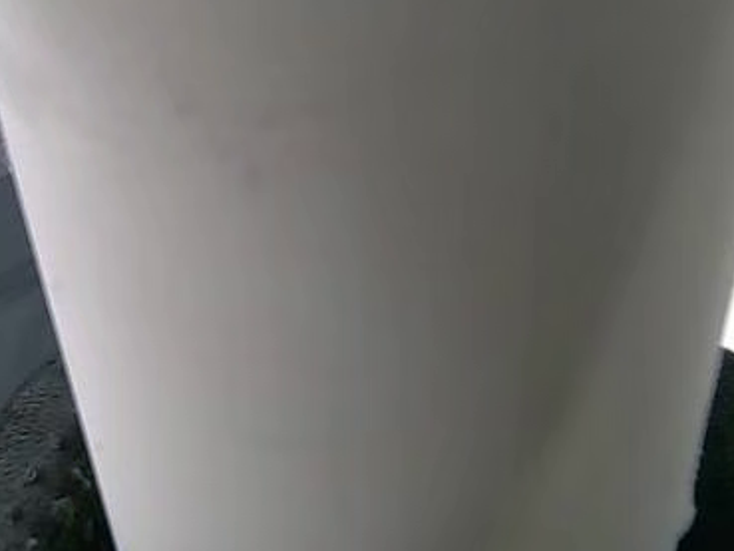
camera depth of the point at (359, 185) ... 0.05 metres
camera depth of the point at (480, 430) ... 0.06 metres
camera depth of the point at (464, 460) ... 0.06 metres
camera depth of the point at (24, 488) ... 0.06 metres
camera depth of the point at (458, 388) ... 0.06 metres
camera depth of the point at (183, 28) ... 0.05 metres
